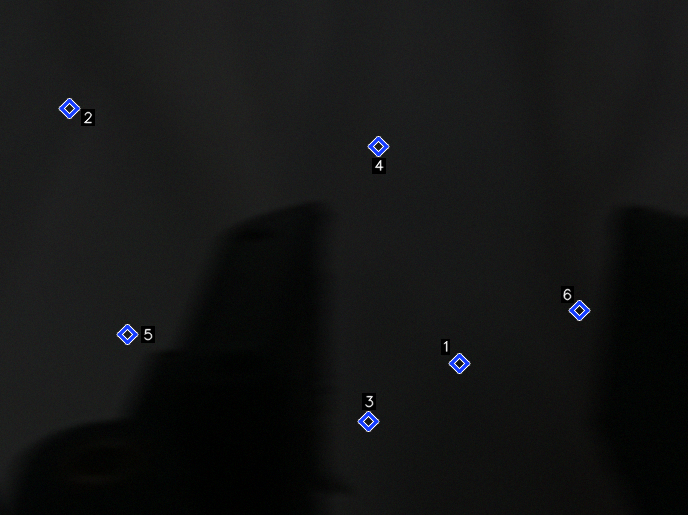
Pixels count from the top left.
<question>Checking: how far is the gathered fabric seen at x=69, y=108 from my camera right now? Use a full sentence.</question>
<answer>The range from the camera to the gathered fabric seen at x=69, y=108 is 20 centimetres.</answer>
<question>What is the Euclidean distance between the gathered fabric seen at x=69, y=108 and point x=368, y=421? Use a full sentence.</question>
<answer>The gathered fabric seen at x=69, y=108 and point x=368, y=421 sit about 9 centimetres from each other.</answer>
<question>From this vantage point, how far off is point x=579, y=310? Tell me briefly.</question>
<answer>Point x=579, y=310 appears at a camera distance of 16 centimetres.</answer>
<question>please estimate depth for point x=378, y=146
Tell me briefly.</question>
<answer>The depth at point x=378, y=146 is 18 centimetres.</answer>
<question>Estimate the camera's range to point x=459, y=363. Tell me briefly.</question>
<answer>The camera is separated from point x=459, y=363 by 16 centimetres.</answer>
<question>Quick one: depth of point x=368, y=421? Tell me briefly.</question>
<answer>The camera is separated from point x=368, y=421 by 16 centimetres.</answer>
